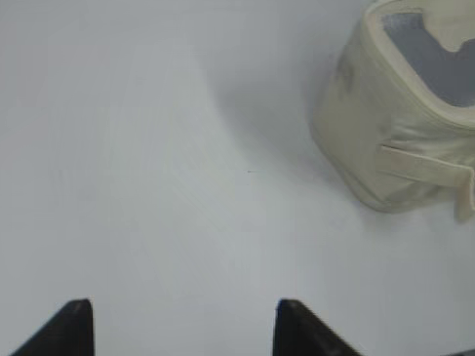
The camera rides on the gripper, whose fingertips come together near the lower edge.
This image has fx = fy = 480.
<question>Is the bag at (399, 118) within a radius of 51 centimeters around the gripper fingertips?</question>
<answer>Yes</answer>
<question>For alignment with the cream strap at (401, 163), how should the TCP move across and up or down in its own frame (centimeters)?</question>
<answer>right: 19.1, down: 4.3</answer>
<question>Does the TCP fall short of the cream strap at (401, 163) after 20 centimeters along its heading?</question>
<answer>Yes</answer>
